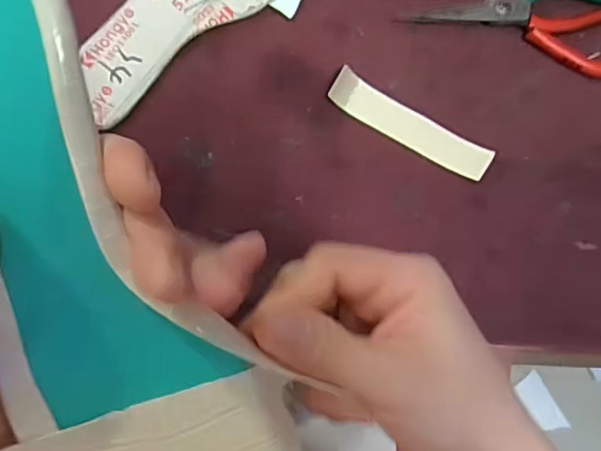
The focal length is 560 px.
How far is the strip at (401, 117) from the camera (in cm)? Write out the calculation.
Edges: (333, 81), (487, 170)
Actual size ~ 12.5 cm
Apparent size = sqrt((487 - 333)**2 + (170 - 81)**2) = 178 px
Distance from the camera = focal length * actual size / apparent size = 560 * 12.5 / 178 = 39.3 cm
